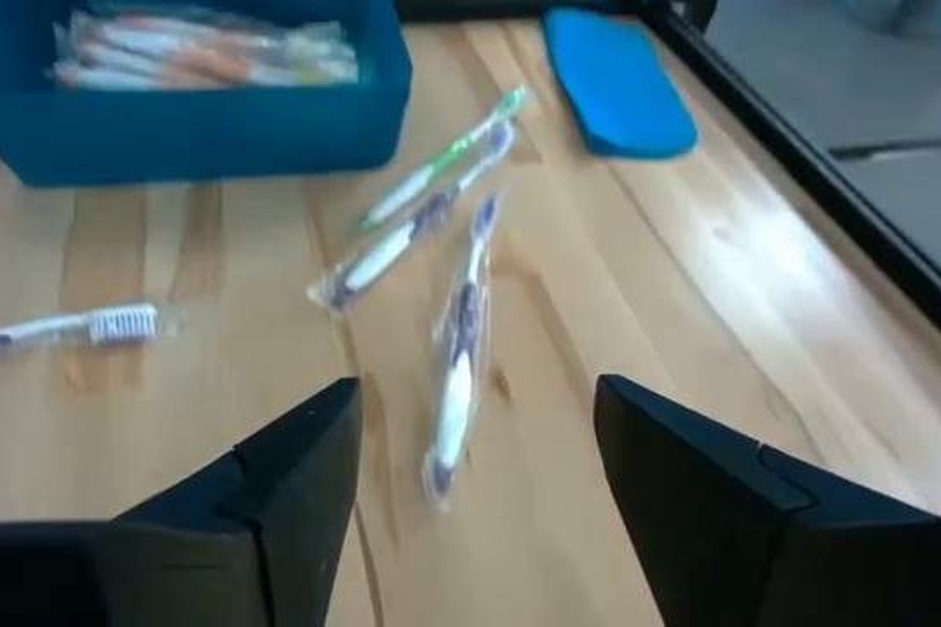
**Question:** Sideways distance, fingertips to the plastic-wrapped toothbrush at 412,185? Use meters.
**Answer:** Left: 0.028 meters.

**Question:** How much further along its pointing direction must the tool tip go to reach the level of the plastic-wrapped toothbrush at 412,185? Use meters.
**Answer:** 0.278 meters.

